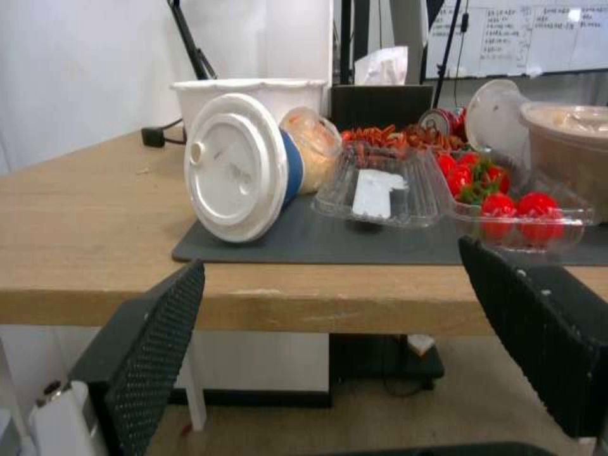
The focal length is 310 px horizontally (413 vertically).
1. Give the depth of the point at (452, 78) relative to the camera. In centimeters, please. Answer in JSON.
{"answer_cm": 238.1}
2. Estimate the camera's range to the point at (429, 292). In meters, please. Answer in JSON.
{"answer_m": 0.193}
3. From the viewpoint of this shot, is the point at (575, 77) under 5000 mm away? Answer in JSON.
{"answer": true}
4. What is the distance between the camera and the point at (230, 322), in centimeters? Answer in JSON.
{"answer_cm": 19.9}
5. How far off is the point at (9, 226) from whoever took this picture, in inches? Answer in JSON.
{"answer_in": 11.1}
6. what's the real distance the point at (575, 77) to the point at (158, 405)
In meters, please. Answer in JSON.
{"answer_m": 3.627}
